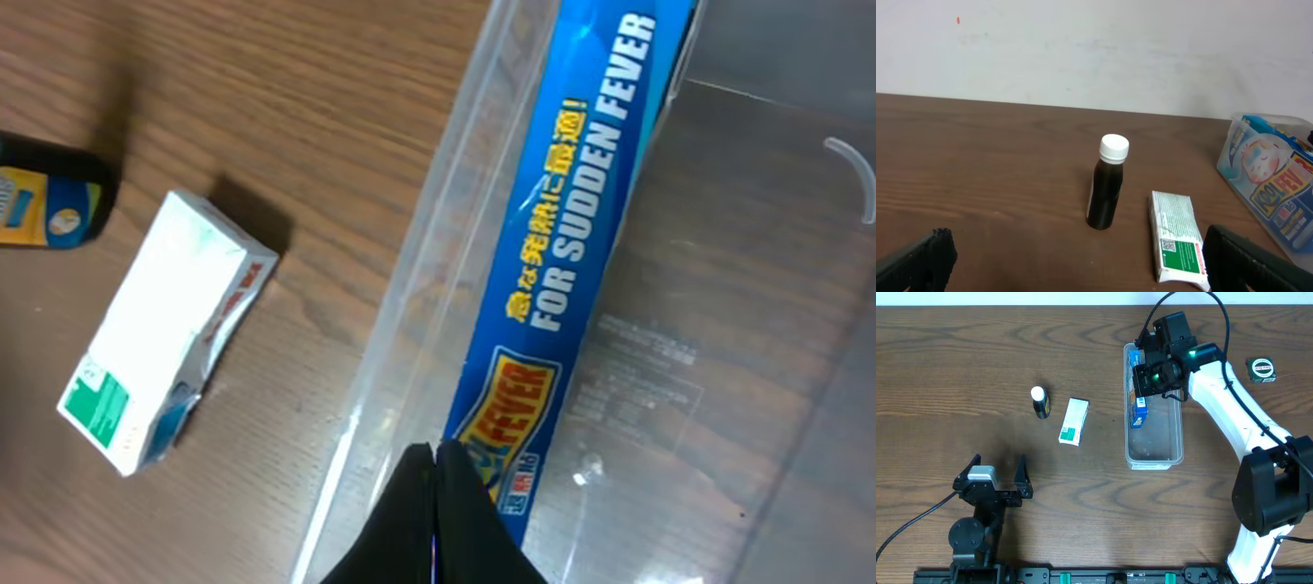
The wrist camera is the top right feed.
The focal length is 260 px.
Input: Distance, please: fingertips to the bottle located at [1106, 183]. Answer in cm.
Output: about 19.2 centimeters
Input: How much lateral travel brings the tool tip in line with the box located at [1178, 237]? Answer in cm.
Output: right: 11.1 centimeters
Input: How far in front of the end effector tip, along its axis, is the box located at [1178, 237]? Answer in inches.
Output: about 5.3 inches
